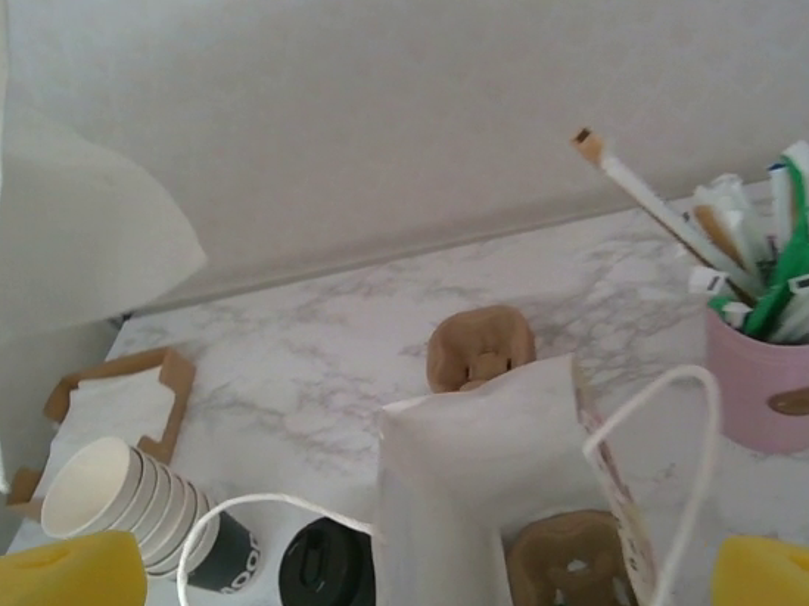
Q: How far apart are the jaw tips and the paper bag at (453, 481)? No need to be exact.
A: 12 in.
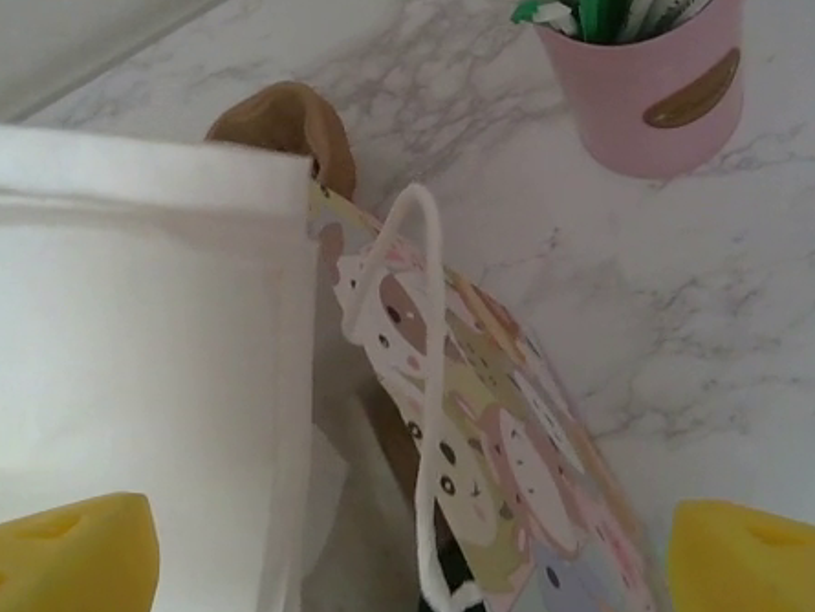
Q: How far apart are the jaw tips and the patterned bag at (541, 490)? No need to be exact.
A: 6 in.
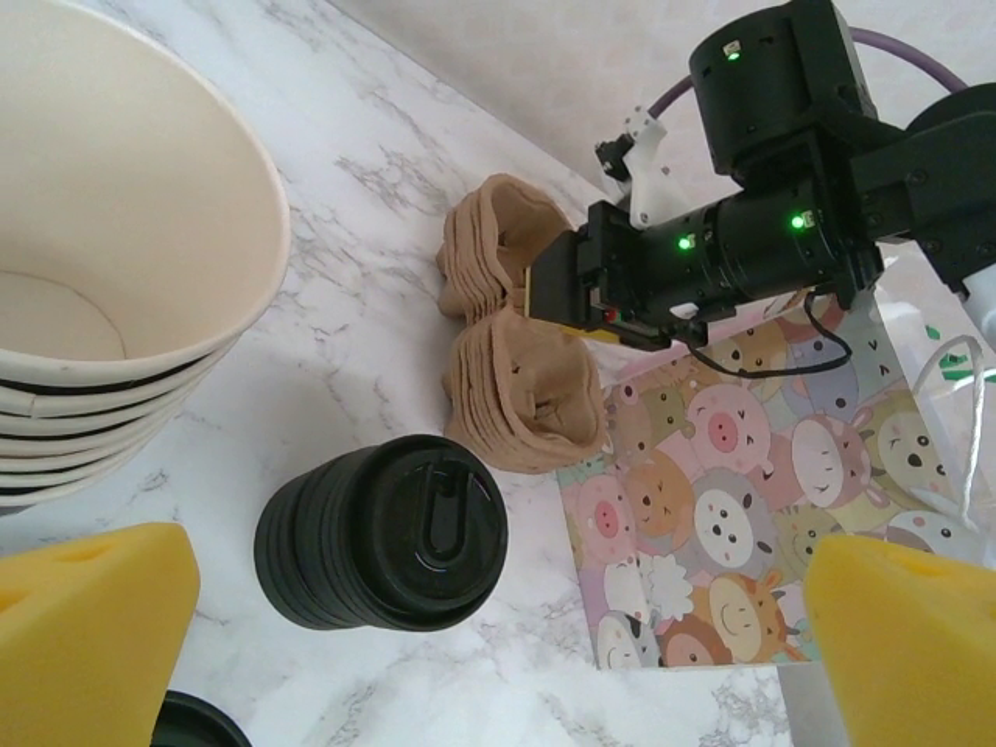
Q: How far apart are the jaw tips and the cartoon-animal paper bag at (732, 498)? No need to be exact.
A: 13 in.
